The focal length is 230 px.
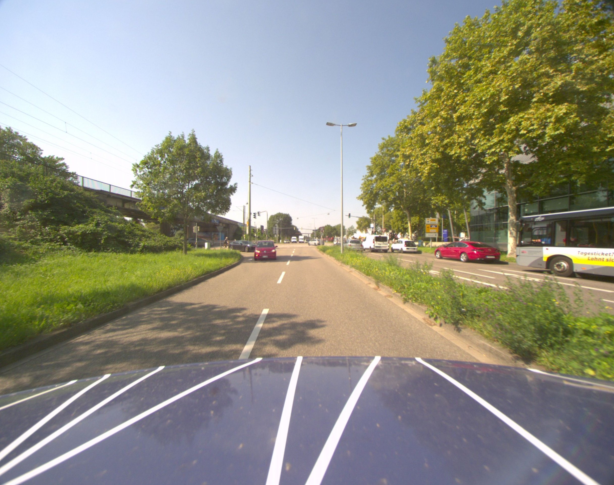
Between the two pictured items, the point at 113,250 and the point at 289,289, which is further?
the point at 113,250

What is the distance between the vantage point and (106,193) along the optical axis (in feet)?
79.5

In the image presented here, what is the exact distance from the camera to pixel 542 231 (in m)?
10.5

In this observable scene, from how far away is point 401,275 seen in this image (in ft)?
24.1

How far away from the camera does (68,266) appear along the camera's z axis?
868 centimetres

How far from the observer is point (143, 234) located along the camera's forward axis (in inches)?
650

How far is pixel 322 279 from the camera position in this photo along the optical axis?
30.8 ft

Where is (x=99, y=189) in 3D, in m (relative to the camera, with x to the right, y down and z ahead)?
(-21.94, -5.58, 23.54)

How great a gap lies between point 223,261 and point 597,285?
53.3ft

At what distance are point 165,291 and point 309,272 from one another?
6.27 m

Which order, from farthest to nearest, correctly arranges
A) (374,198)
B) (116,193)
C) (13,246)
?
1. (374,198)
2. (116,193)
3. (13,246)

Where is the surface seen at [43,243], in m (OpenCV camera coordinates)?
(-13.63, 0.05, 11.47)

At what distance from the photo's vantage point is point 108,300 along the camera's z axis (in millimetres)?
5206

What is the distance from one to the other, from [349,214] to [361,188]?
7973 mm

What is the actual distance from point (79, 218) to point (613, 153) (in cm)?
2949

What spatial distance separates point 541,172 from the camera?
13.5m

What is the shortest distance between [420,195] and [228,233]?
53.6 metres

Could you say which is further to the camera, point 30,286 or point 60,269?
point 60,269

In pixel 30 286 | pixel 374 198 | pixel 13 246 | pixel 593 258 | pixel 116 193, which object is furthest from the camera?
pixel 374 198

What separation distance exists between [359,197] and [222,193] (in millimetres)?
23088

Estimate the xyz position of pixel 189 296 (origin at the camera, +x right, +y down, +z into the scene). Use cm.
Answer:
(-360, 164, 693)

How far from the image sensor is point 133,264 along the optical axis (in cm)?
1078

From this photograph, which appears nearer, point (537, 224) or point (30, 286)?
point (30, 286)
